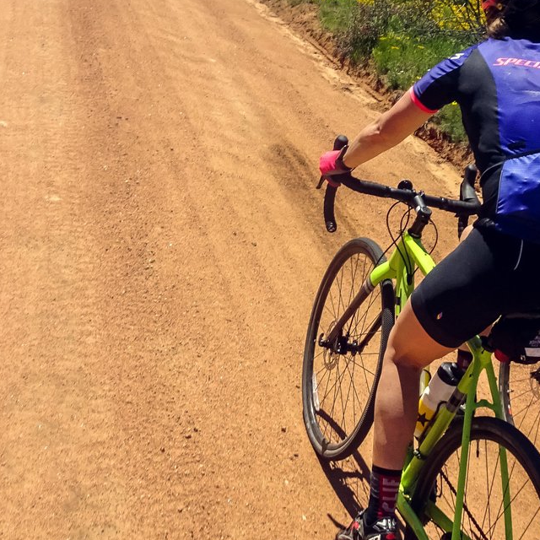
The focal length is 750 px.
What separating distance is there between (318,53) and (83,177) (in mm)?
6257

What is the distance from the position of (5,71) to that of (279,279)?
13.6 feet

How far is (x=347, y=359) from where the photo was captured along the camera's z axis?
3940 millimetres

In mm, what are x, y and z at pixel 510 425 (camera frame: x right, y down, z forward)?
(773, 498, 2415)

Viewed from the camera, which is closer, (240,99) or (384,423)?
(384,423)

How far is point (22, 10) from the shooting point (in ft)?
31.7

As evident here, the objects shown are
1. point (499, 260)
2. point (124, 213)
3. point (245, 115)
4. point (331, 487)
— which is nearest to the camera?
point (499, 260)

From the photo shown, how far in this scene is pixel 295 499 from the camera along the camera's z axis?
11.4 feet

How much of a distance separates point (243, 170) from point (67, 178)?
148 centimetres

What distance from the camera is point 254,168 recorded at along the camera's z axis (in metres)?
6.64

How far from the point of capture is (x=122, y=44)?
9195 mm

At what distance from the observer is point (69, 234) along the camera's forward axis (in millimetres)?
5143

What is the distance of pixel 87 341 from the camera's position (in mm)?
4201

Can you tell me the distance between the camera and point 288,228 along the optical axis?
19.0 ft

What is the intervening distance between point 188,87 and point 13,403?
206 inches

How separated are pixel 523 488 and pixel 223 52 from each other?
27.8ft

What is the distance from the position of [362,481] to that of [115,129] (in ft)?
13.9

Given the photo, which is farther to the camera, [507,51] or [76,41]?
[76,41]

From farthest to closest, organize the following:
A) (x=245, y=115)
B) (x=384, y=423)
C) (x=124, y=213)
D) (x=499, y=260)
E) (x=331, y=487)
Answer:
(x=245, y=115)
(x=124, y=213)
(x=331, y=487)
(x=384, y=423)
(x=499, y=260)

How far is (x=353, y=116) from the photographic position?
861 cm

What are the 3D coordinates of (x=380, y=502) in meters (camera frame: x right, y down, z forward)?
(0.43, 0.88, 2.96)

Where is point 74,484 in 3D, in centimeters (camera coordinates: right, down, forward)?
(-79, 87, 333)

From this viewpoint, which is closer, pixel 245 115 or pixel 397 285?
pixel 397 285
